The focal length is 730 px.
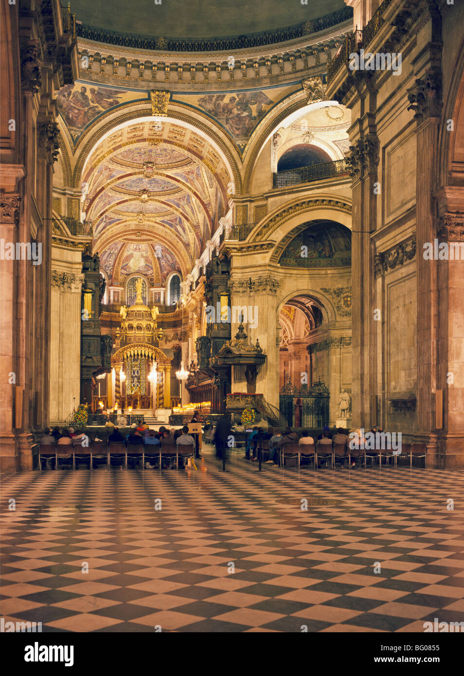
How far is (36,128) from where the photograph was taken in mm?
19234

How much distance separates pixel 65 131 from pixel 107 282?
27375 millimetres

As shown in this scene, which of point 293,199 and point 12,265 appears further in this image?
point 293,199

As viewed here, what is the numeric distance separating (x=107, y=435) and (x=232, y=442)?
230 inches

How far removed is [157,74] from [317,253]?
11758 mm

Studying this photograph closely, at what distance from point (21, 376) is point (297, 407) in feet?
71.7

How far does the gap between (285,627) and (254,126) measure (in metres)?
33.4

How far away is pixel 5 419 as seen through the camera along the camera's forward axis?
15008 millimetres

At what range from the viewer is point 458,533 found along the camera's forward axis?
8227 mm

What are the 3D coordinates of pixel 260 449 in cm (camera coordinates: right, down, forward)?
(70, 271, 1788)

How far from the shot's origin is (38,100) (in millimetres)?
18906

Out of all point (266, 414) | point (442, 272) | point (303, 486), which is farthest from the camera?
point (266, 414)

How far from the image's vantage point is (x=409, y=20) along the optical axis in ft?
58.1

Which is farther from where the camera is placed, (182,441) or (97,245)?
(97,245)

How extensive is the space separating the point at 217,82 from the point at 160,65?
2881mm

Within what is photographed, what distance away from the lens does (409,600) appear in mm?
5398

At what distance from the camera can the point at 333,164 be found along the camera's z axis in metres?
34.9

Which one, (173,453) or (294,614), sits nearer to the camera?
(294,614)

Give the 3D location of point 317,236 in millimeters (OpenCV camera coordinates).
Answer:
(4291, -5084, 36719)

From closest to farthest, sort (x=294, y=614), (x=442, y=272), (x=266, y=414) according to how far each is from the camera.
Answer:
(x=294, y=614)
(x=442, y=272)
(x=266, y=414)

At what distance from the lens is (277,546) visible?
753 centimetres

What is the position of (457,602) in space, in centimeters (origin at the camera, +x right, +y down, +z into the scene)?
(163, 191, 530)

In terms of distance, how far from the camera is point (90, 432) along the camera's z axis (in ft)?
73.0
